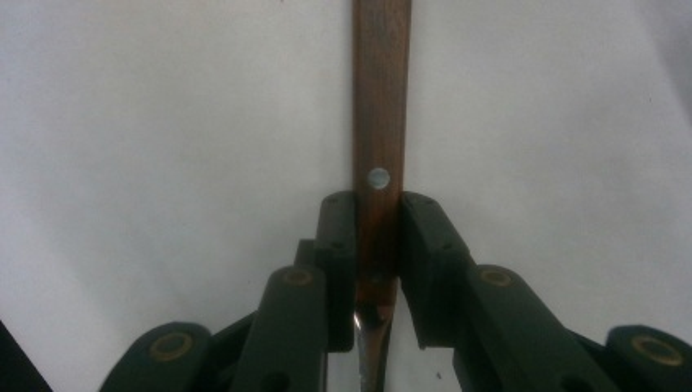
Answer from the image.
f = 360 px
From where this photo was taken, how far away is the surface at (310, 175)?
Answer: 10.9 cm
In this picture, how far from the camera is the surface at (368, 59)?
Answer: 8.3 cm
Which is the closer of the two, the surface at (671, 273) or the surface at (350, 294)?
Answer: The surface at (350, 294)
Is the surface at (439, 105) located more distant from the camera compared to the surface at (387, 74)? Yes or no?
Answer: Yes
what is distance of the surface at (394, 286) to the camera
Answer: 9.3 cm
